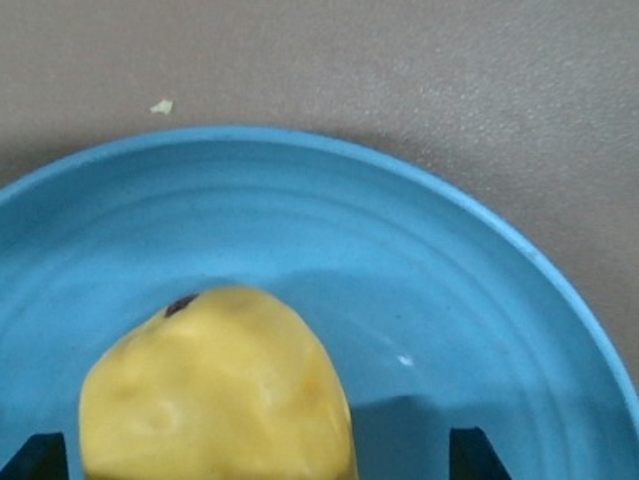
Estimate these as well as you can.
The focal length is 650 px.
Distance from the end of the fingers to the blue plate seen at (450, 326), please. 57 mm
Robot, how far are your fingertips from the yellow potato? 40 mm
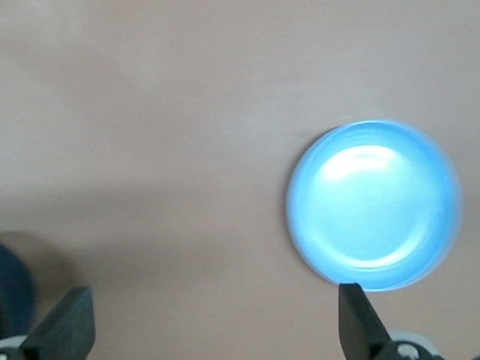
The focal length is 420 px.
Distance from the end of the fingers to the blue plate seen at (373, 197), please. 376 mm
